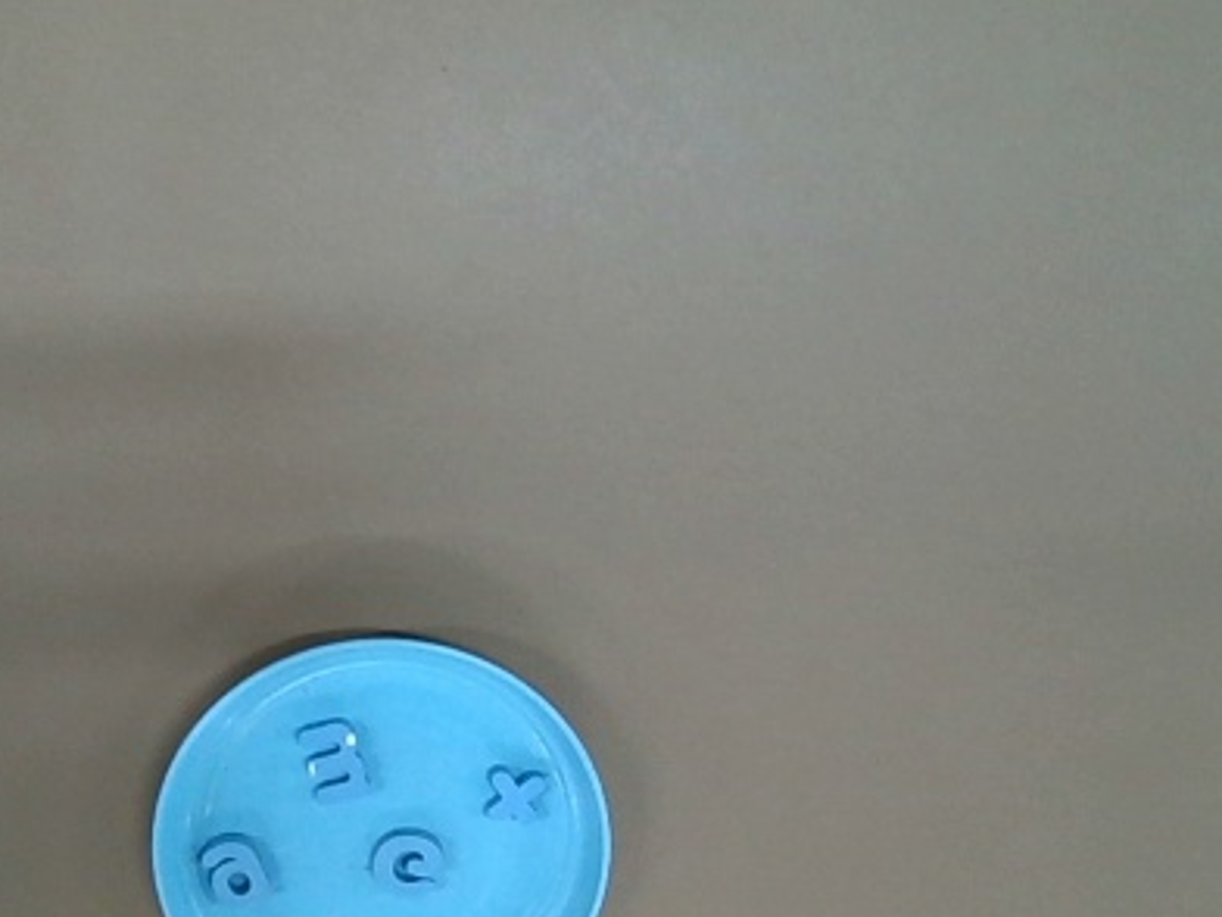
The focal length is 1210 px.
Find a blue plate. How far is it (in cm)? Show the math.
Pixel: (381, 843)
Opposite edges: (154, 845), (609, 845)
Apparent size = 609 - 154 = 455 px
Physical size ≈ 19.7 cm
Distance = focal length × physical size / apparent size = 1210 × 19.7 / 455 = 52.4 cm
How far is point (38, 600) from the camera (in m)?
0.512
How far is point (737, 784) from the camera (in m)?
0.543
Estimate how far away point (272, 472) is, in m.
0.502
